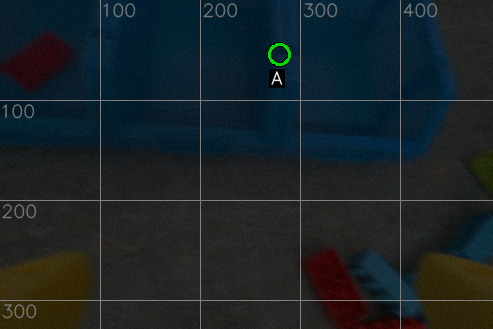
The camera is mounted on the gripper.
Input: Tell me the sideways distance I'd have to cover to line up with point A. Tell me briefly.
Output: For point A: 2.2 centimeters to the right.
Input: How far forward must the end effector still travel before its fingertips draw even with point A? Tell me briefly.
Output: About 21.6 centimeters.
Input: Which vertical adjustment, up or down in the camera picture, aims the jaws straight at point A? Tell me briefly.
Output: Looks like up.
